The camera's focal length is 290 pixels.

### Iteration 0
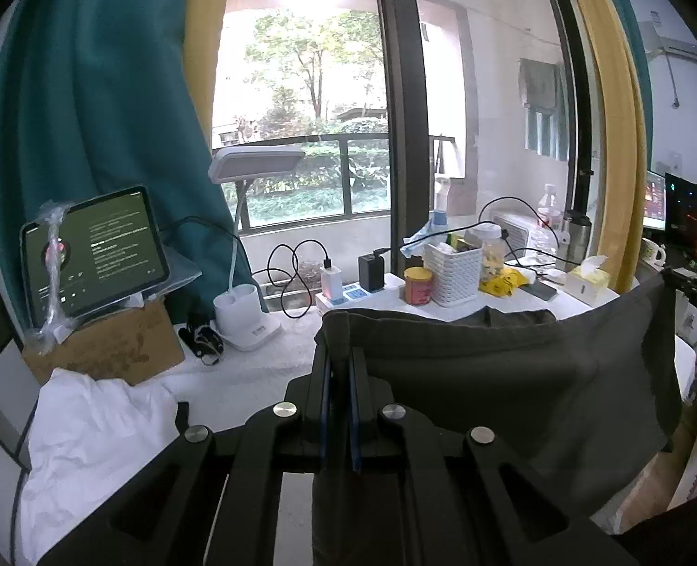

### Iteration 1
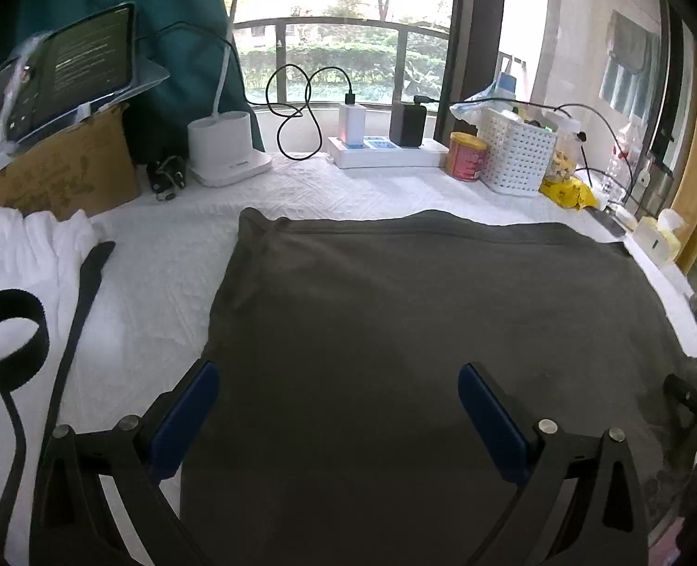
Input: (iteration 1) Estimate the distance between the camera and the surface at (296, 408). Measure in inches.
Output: 5.5 in
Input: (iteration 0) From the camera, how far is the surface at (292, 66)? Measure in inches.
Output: 58.1 in
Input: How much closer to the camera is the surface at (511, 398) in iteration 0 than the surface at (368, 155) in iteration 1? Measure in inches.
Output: 8.8 in
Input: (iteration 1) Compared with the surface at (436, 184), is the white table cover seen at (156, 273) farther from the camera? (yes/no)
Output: no
